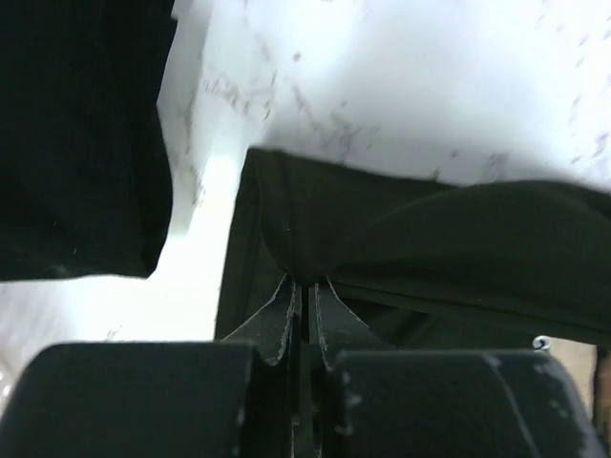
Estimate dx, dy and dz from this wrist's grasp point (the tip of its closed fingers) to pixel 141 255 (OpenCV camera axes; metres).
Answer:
(-0.085, -0.006, 0.041)

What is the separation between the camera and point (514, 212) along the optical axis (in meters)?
0.24

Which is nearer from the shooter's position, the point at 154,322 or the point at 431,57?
the point at 431,57

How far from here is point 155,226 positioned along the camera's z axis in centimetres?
19.9

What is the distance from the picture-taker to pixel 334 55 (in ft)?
0.75

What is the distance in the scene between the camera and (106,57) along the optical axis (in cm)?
15.8

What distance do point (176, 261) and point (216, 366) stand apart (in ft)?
0.78

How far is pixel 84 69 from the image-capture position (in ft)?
0.51

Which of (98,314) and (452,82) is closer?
(452,82)

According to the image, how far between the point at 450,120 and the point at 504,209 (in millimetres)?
67

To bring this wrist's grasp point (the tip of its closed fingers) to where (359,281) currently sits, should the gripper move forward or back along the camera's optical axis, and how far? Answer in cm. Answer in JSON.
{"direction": "forward", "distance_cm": 8.3}

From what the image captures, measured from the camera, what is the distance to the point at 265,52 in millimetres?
225

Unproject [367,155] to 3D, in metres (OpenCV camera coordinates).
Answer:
(0.037, -0.049, 0.244)

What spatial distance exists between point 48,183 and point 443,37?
0.23 m

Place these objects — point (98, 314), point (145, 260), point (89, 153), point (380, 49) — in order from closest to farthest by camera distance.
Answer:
point (89, 153)
point (145, 260)
point (380, 49)
point (98, 314)

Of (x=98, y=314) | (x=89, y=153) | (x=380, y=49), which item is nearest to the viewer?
(x=89, y=153)

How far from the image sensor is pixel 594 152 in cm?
25.1

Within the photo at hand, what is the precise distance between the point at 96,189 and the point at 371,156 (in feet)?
0.52

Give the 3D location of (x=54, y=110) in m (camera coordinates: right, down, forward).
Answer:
(-0.108, -0.051, 0.156)

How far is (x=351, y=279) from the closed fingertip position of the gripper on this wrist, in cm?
8.6

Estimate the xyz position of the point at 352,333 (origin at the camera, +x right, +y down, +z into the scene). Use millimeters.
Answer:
(9, 23, 84)

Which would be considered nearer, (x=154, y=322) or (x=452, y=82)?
(x=452, y=82)

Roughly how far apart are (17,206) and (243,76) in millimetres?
138

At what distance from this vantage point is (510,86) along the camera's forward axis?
0.781 feet

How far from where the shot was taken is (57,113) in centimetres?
15.6

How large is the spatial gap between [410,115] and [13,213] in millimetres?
221

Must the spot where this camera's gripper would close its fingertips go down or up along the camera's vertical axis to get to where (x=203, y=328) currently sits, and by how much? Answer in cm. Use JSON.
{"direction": "down", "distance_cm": 5.1}
